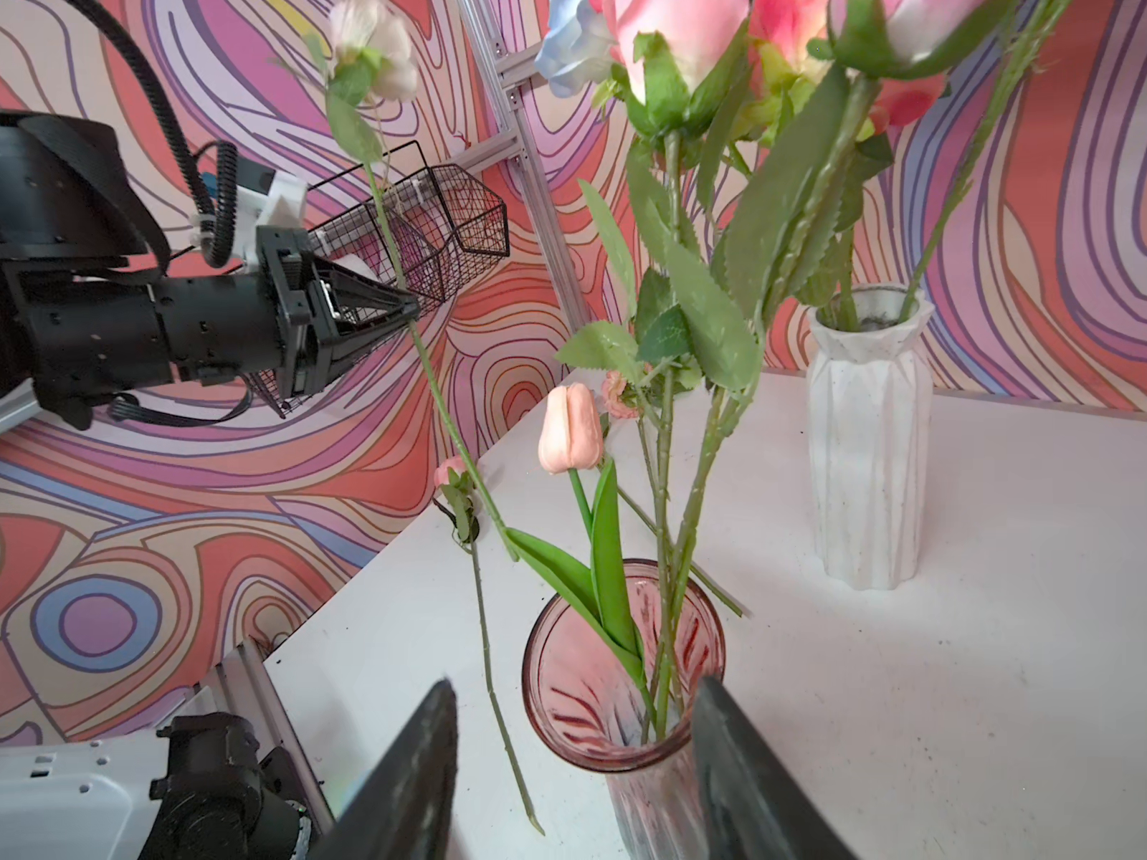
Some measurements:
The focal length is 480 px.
the white vase camera range (meters) = 0.32
the pink flower at column 573, row 437 width, estimated (meters) = 0.03
distance from camera to the pink flower at column 573, row 437 (meters) = 0.24
the white vase long side (meters) = 0.24
